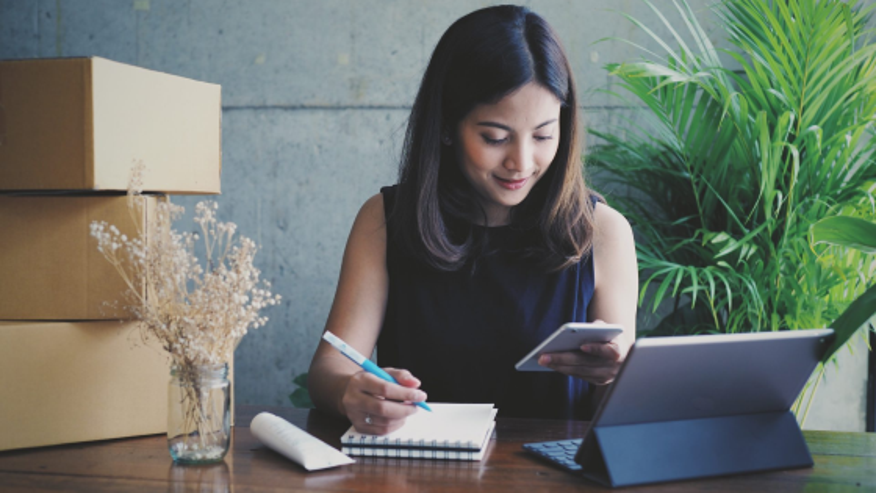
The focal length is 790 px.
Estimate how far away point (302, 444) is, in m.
1.091
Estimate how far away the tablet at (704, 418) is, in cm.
100.5
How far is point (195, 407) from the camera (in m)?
1.068
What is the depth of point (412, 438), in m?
1.103
